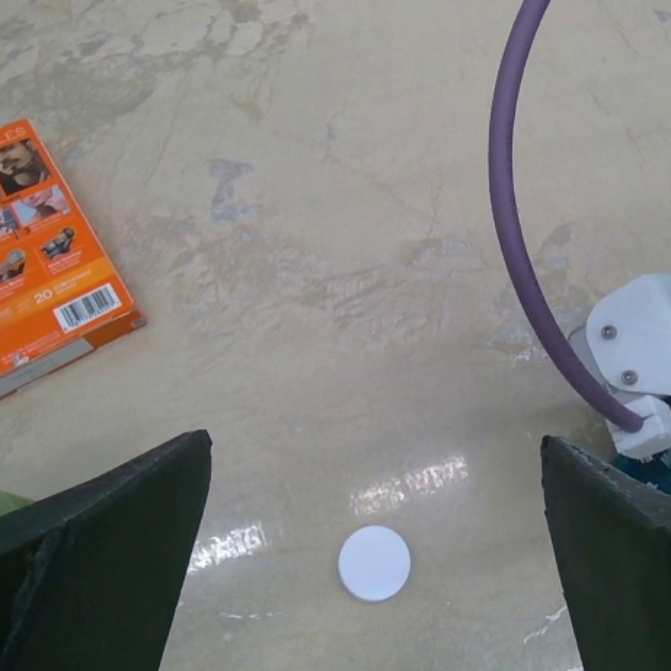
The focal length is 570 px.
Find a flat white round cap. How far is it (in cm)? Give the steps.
Location: (374, 562)
Edge pixels: (362, 601), (386, 527)
Span in the image = √((386 - 362)² + (601 - 527)²) = 78 px
Physical span ≈ 3.9 cm
Depth = focal length · physical span / span in the image = 570 · 3.9 / 78 = 28.5 cm
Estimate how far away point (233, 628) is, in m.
0.296
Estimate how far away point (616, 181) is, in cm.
43.2
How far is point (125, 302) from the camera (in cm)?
33.8
